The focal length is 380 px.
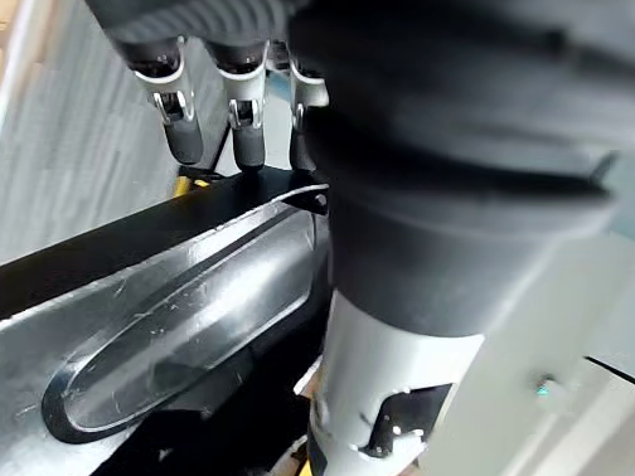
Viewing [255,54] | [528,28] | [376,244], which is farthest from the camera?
[255,54]

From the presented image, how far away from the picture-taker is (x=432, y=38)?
0.056 m

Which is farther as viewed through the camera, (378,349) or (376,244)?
(378,349)

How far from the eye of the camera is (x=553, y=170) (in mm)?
66

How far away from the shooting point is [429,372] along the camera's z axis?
0.108m

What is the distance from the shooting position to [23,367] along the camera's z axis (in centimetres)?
14.7

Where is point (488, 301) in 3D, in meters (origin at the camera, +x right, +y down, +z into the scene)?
(0.034, 0.013, 0.078)

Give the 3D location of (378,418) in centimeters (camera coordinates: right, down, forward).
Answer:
(2.1, 6.2, 12.8)

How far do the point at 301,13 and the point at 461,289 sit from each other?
5.9cm

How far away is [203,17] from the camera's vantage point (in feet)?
0.288

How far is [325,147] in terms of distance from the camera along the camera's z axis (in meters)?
0.078

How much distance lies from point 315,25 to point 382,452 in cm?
13.9

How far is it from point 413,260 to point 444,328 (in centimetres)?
2.2

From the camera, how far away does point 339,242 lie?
0.084 metres

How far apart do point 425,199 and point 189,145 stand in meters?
0.164

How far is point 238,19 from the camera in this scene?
0.085m

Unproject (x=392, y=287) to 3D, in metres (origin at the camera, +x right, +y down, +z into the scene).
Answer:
(0.015, 0.010, 0.079)

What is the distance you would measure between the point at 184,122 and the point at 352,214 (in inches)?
5.01

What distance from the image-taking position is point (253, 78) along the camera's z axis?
0.527ft

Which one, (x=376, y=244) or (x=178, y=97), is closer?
(x=376, y=244)

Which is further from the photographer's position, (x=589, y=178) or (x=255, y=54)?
(x=255, y=54)

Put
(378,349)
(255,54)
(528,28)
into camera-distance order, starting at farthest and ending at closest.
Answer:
(255,54) > (378,349) > (528,28)

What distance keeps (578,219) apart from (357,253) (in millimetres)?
39
